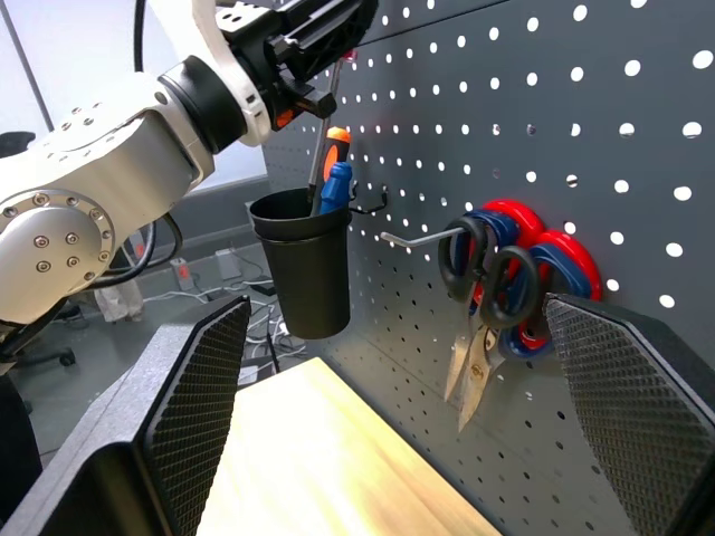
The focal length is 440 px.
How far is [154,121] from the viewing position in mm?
209

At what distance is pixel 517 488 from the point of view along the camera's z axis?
31.5 cm

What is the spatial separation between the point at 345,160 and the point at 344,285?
0.349 feet

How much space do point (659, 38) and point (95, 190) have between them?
23.5 cm

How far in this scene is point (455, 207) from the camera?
276 mm

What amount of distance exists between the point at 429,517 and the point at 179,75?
386mm

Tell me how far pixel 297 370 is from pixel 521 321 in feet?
1.501

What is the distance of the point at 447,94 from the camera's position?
9.93 inches

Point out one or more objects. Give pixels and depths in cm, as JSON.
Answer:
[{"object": "black cup", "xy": [301, 261], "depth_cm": 33.1}]

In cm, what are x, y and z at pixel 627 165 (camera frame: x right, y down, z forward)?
(11.3, -4.2, 17.8)

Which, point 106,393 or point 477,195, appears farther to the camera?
point 477,195

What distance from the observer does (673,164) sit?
0.535 ft

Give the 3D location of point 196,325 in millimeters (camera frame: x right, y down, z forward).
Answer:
(-29, 10, 80)

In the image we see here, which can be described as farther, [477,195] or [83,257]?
[477,195]

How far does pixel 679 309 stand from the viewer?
0.179 m

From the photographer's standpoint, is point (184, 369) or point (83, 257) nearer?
point (184, 369)

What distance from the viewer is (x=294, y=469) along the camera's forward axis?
454 mm

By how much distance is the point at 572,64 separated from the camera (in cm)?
18.3
